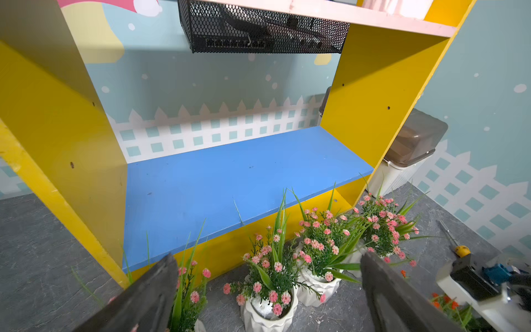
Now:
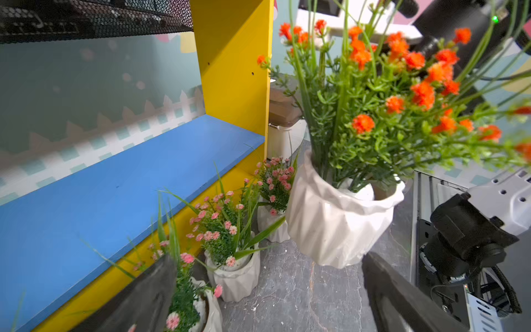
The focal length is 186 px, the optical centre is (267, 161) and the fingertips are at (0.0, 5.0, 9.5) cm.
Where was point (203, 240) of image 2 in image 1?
[310, 245]
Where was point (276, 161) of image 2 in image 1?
[386, 203]
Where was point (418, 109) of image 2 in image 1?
out of view
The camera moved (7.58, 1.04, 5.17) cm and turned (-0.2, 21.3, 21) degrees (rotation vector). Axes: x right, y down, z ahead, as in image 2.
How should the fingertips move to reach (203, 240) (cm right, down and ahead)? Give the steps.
In image 1: (310, 245)
Lens distortion: small
Without the rotation = (310, 245) rotated by (0.2, -21.3, -21) degrees = (267, 233)
Shift in x = 267 − 203 = 64 px
Pixels from centre = 267 − 267 = 0 px
Depth = (focal length × move right − pixels from centre × move ahead) / shift = (186 × 7.58 − 0 × 5.17) / 64 = (1409.88 − 0) / 64 = 1409.88 / 64 = 22.0 cm
Right of the camera ≈ -7.7 cm
Down from the camera ≈ 8.8 cm
Offset = (right, down, depth) − fingertips = (-7.7, 8.8, 22.0) − (0.0, 5.0, 9.5) = (-7.7, 3.8, 12.5) cm
Would closing now pinch that exact spot? no
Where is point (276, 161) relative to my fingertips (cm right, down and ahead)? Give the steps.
In image 1: (386, 203)
Lens distortion: small
Without the rotation = (386, 203) rotated by (0.2, -21.3, -21) degrees = (311, 169)
Shift in x = 311 − 276 = 35 px
Pixels from centre = 311 − 267 = 44 px
Depth = (focal length × move right − pixels from centre × move ahead) / shift = (186 × 7.58 − 44 × 5.17) / 35 = (1409.88 − 227.48) / 35 = 1182.4 / 35 = 33.8 cm
Right of the camera = (x − centre x) × depth / focal length = (276 − 267) × 33.8 / 186 = 1.6 cm
Down from the camera = (y − centre y) × depth / focal length = (161 − 161) × 33.8 / 186 = 0.0 cm
Offset = (right, down, depth) − fingertips = (1.6, 0.0, 33.8) − (0.0, 5.0, 9.5) = (1.6, -5.0, 24.3) cm
Would closing now pinch that exact spot? no
